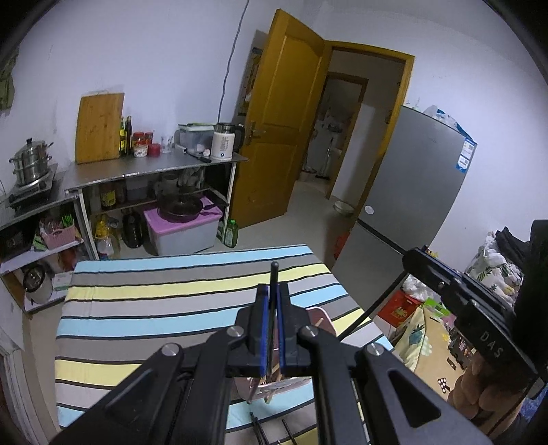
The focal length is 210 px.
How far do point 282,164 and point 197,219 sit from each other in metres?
0.974

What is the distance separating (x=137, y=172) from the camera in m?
0.897

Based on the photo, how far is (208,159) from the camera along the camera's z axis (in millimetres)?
1252

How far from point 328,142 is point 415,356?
3.979 meters

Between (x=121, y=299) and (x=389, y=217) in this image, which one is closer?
(x=121, y=299)

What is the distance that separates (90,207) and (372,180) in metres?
2.101

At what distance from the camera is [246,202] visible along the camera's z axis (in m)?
1.821

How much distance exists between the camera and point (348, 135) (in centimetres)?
269.6

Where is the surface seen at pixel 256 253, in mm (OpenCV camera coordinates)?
(-47, 56, 643)

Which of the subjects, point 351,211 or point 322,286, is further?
point 351,211

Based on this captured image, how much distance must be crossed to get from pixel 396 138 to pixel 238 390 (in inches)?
49.82

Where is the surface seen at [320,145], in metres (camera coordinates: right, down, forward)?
(0.932, -1.708, 3.706)

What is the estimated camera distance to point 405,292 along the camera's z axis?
1224 millimetres

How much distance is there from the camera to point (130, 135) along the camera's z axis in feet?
3.405

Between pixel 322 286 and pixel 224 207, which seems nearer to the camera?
pixel 322 286

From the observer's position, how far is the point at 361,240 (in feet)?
4.121

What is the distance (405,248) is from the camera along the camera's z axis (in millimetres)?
1070

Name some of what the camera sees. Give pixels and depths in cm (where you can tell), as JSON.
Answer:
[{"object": "striped tablecloth", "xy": [154, 308], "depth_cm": 38.5}, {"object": "dark chopstick", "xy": [274, 274]}]
